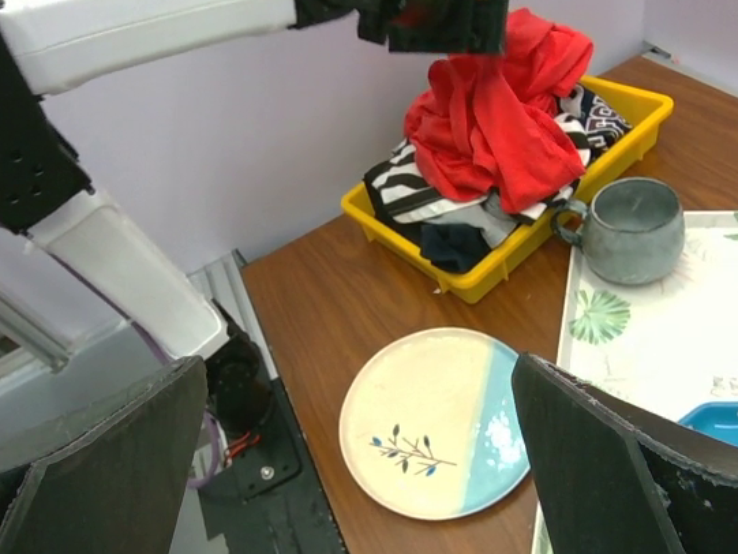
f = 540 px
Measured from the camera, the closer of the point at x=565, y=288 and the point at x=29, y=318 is the point at x=565, y=288.
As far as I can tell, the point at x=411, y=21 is 17.8 in from the camera.
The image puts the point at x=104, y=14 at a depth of 12.8 in.
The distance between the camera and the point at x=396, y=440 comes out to 21.2 in.
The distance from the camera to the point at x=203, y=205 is 29.9 in.
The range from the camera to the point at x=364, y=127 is 30.9 in.
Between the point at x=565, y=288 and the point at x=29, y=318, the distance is 27.8 in.
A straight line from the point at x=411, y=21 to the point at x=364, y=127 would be 13.2 in long.
